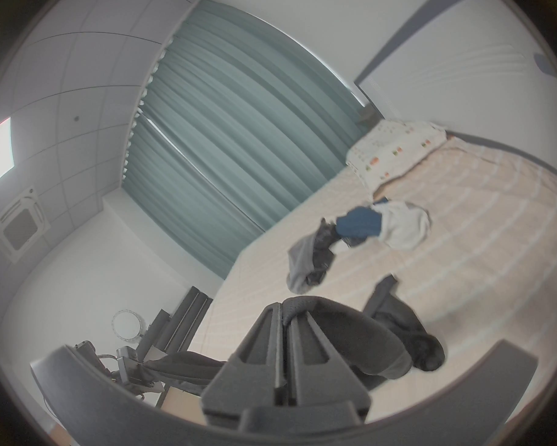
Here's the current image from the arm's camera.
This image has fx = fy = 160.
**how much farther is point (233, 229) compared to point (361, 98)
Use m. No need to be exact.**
1.1

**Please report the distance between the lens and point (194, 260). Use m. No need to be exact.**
2.7

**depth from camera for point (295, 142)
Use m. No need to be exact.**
1.4

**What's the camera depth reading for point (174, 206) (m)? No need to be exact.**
2.2

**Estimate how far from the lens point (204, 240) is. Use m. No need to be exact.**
2.4

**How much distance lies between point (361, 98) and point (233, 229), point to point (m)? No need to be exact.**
2.1

